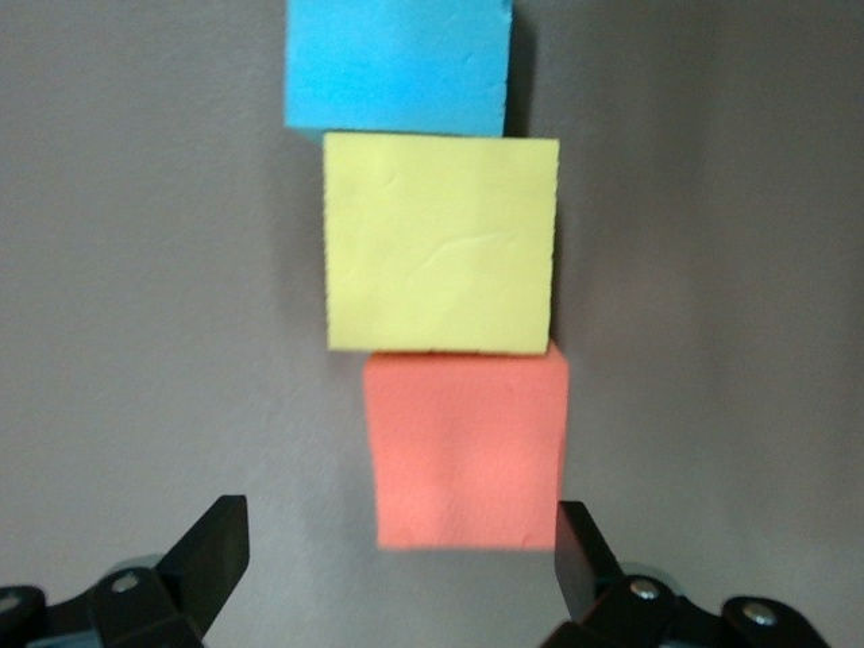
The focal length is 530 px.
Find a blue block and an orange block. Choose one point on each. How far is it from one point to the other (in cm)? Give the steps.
Blue block: pixel (400, 66), depth ~ 14.1 cm
Orange block: pixel (466, 428), depth ~ 15.9 cm
Gap in the image plane ~ 10.3 cm
Depth gap = 15.9 - 14.1 = 1.8 cm
Straight-line distance = sqrt(gap in the image plane**2 + depth gap**2) = sqrt(10.3**2 + 1.8**2) = 10.5 cm
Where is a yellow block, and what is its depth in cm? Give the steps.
Position in the image: (439, 223)
Edges: (326, 240), (552, 246)
Size in the image = sqrt((552 - 326)**2 + (246 - 240)**2) = 226 px
Real size ~ 6.4 cm
Distance = focal length * real size / size in the image = 530 * 6.4 / 226 = 15.0 cm
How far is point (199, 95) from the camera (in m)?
0.190
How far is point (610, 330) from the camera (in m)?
0.217
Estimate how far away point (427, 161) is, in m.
0.144
